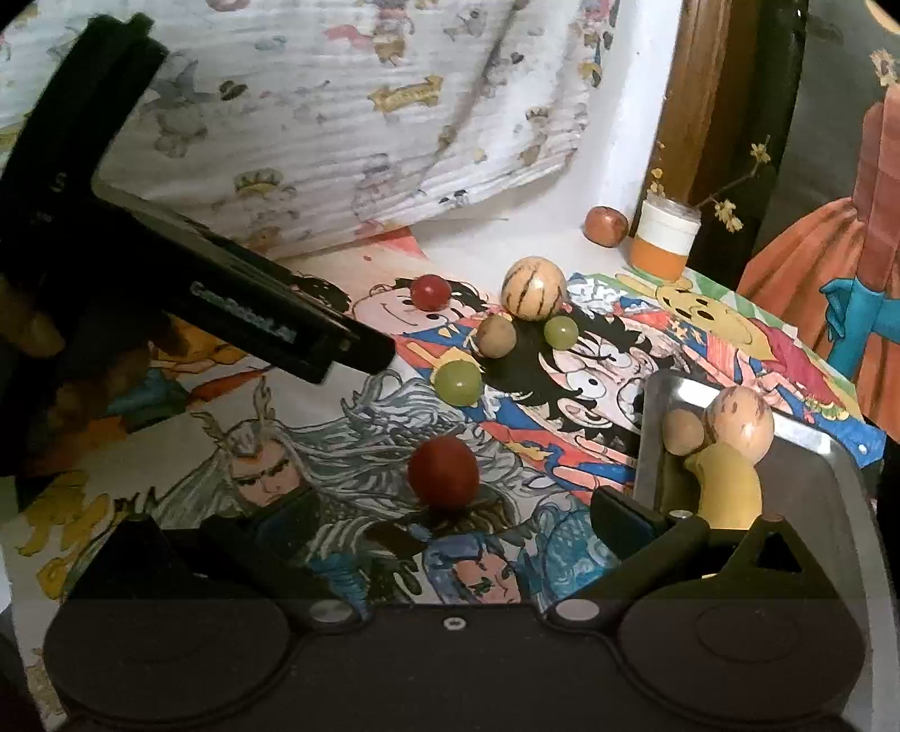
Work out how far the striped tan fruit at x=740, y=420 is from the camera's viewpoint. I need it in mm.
201 mm

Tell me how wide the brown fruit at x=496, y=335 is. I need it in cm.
2.9 cm

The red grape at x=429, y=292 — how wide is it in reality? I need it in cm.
3.1 cm

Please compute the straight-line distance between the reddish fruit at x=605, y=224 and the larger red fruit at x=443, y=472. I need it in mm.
521 mm

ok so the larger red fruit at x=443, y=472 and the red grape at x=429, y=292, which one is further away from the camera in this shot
the red grape

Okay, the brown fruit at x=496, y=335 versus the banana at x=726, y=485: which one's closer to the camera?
the banana

